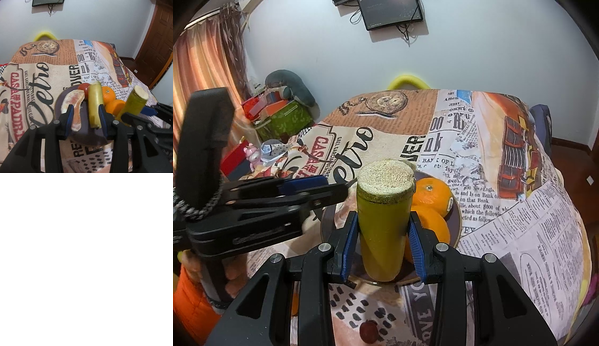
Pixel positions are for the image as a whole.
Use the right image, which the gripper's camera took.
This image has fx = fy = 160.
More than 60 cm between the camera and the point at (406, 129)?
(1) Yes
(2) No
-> 2
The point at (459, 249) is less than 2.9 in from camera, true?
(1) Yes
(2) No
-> 2
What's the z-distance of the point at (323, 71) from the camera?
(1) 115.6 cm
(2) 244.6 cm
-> 1
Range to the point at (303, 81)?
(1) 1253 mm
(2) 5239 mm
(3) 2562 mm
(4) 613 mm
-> 1
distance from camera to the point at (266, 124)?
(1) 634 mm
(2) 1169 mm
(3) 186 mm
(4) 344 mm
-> 2
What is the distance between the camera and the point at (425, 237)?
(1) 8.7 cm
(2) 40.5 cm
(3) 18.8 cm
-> 1
